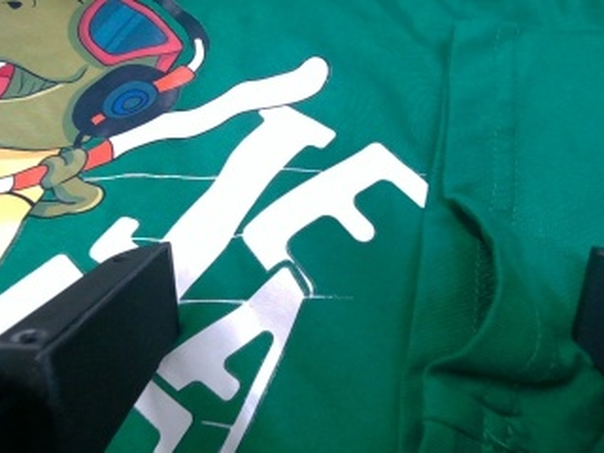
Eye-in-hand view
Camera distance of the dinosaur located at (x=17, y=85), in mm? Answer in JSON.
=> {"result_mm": 120}
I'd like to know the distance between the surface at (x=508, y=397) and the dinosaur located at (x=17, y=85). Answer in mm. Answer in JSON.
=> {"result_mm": 145}
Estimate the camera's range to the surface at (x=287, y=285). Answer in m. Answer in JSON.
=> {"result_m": 0.087}
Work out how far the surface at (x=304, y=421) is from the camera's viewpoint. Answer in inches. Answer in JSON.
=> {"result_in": 3.0}
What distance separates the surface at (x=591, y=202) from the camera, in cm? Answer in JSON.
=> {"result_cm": 9.0}
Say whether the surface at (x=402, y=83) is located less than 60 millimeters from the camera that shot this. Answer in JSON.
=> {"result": false}
